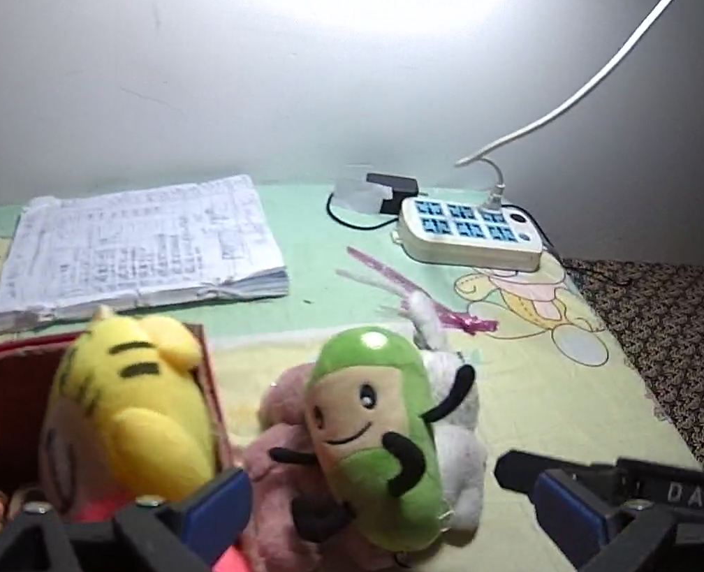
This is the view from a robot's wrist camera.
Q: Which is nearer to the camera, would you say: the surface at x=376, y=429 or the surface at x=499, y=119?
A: the surface at x=376, y=429
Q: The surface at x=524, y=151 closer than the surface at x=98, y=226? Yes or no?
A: no
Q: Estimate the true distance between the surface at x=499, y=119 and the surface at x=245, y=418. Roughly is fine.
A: around 54 cm
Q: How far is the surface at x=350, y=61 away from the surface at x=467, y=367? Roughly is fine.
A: around 45 cm
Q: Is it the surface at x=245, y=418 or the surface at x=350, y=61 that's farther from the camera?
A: the surface at x=350, y=61
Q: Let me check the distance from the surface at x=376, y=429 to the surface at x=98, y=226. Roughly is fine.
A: around 42 cm
